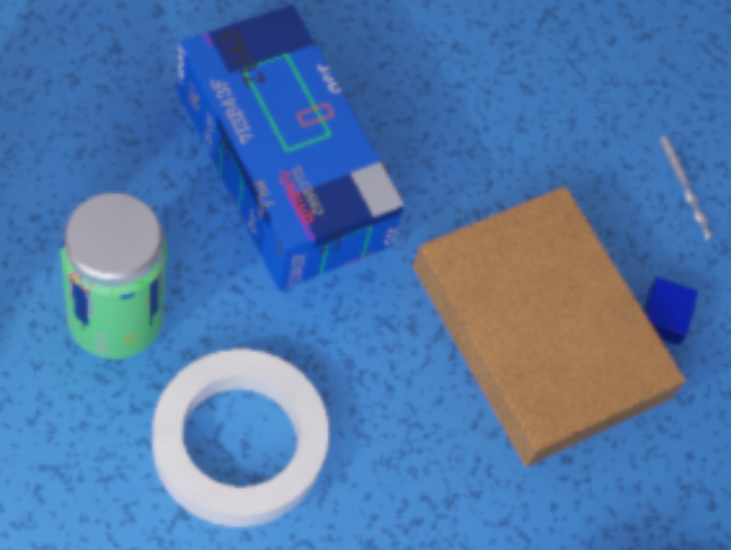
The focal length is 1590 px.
### How far from the box at 546,324 is the spot at 319,138?
I get 198 mm.

### How much distance separates the camera from the box at 546,324?
Looks like 1070 mm.

### What is the distance between the camera and the spot at 218,367?
It's roughly 1039 mm from the lens.

### Are the camera and the spot at 32,207 separated by more than 600 mm? Answer yes or no.
Yes

### Depth estimate for the spot at 582,290, please.
Around 1085 mm.

### How much distance lies between the spot at 213,73 and the spot at 32,207, point to point?
That's roughly 155 mm.

